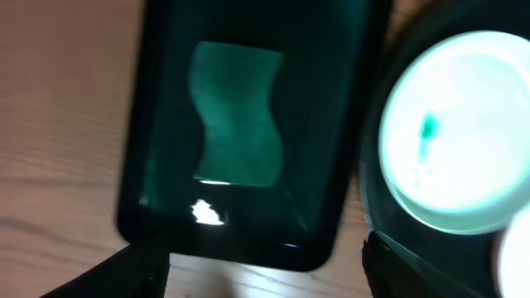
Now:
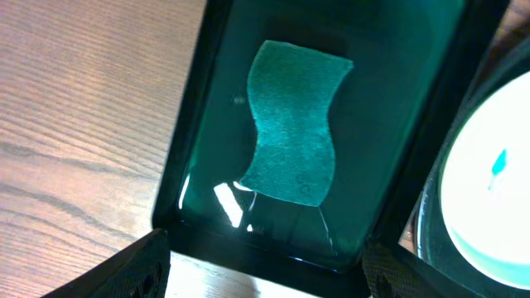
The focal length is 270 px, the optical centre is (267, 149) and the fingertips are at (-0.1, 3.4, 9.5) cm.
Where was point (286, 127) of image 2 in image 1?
[231, 118]
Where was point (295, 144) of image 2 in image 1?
[241, 133]
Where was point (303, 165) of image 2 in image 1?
[252, 150]
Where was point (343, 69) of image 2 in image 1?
[275, 60]
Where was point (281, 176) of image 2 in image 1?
[233, 163]
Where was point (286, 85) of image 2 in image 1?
[225, 81]
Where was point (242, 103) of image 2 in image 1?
[188, 103]
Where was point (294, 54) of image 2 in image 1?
[228, 52]
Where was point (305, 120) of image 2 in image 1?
[247, 110]
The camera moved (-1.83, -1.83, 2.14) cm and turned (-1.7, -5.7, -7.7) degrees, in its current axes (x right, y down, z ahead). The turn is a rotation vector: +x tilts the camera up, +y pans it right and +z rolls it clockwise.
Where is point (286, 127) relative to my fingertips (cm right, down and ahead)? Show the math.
In image 1: (231, 118)
Lens distortion: small
With the camera's turn undone = (231, 118) rotated by (1.7, 5.7, 7.7) degrees = (263, 107)
Parallax in x = 263 - 286 = -23 px
Pixels from centre = 263 - 267 = -4 px
Depth = (focal length × move right - pixels from centre × move ahead) / parallax = (270 × (-1.83) - (-4) × 2.14) / (-23) = (-494.1 - (-8.56)) / (-23) = -485.54 / (-23) = 21.1 cm
Right of the camera = (x - centre x) × depth / focal length = (286 - 267) × 21.1 / 270 = 1.5 cm
Down from the camera = (y - centre y) × depth / focal length = (127 - 149) × 21.1 / 270 = -1.7 cm
From the fingertips = (right, down, depth) - fingertips = (1.5, -1.7, 21.1) - (-0.1, 3.4, 9.5) = (1.6, -5.1, 11.6) cm
Between the fingers? no
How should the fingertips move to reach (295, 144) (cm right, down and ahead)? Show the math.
In image 1: (241, 133)
Lens distortion: small
With the camera's turn undone = (241, 133) rotated by (1.7, 5.7, 7.7) degrees = (271, 124)
Parallax in x = 271 - 295 = -24 px
Pixels from centre = 271 - 267 = 4 px
Depth = (focal length × move right - pixels from centre × move ahead) / parallax = (270 × (-1.83) - 4 × 2.14) / (-24) = (-494.1 - 8.56) / (-24) = -502.66 / (-24) = 20.9 cm
Right of the camera = (x - centre x) × depth / focal length = (295 - 267) × 20.9 / 270 = 2.2 cm
Down from the camera = (y - centre y) × depth / focal length = (144 - 149) × 20.9 / 270 = -0.4 cm
From the fingertips = (right, down, depth) - fingertips = (2.2, -0.4, 20.9) - (-0.1, 3.4, 9.5) = (2.3, -3.8, 11.4) cm
Between the fingers? no
